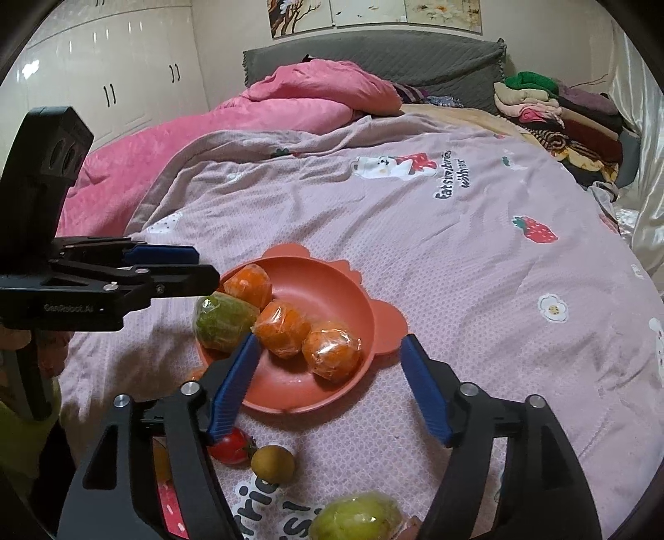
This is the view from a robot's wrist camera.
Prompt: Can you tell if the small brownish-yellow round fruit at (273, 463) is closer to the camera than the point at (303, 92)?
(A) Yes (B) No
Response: A

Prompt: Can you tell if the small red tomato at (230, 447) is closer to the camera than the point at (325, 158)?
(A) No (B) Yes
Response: B

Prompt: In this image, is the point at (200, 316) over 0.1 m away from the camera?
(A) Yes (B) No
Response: A

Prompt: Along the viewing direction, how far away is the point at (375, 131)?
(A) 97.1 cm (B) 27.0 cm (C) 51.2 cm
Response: C

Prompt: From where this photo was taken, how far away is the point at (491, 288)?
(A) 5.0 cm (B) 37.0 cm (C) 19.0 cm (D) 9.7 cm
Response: C

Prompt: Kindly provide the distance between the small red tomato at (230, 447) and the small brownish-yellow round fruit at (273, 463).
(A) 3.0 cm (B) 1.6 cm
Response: A

